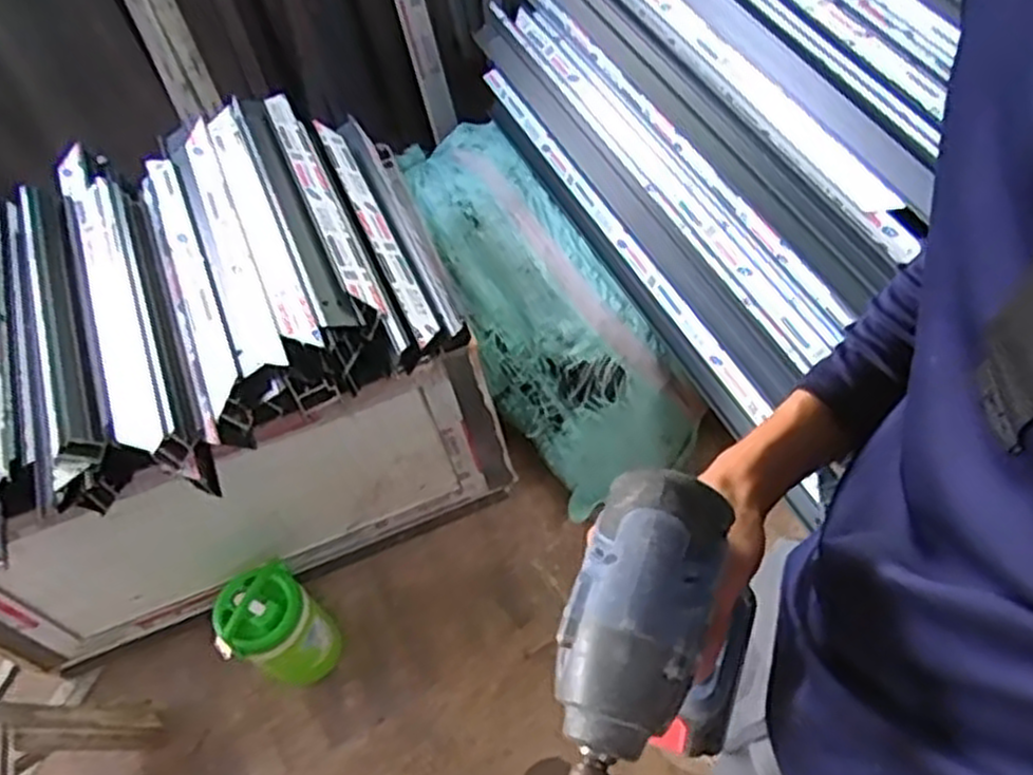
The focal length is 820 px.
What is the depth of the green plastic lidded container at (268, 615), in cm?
137.0
